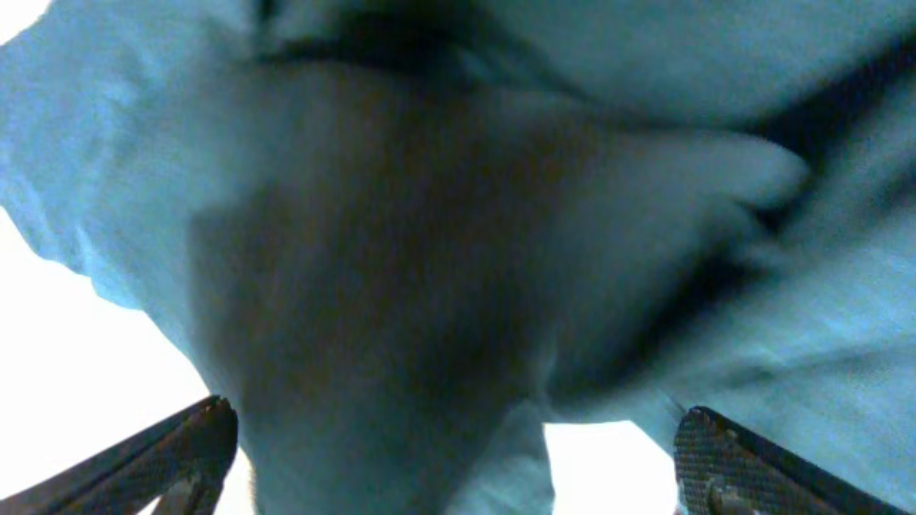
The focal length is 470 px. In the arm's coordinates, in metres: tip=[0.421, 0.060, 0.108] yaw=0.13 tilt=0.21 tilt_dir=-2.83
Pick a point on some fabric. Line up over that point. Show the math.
Fabric: pixel (408, 248)
Where the gripper would land: (512, 222)
Offset right in the image: about -0.041 m
Offset up in the image: about -0.013 m
Image right, in the arm's axes = (cos(yaw), sin(yaw)) = (cos(0.13), sin(0.13)) = (0.992, 0.130)
Image up, in the arm's axes = (-sin(yaw), cos(yaw)) = (-0.130, 0.992)
Move = offset right * image right + offset up * image up = -0.041 * (0.992, 0.130) + (-0.013) * (-0.130, 0.992) = (-0.039, -0.018) m
Target = tip + move = (0.421, 0.060) + (-0.039, -0.018) = (0.382, 0.042) m
Length of the move = sqrt((-0.039)^2 + (-0.018)^2) = 0.043 m
Already lined up (within 0.02 m)? 0.043 >= 0.02, so no
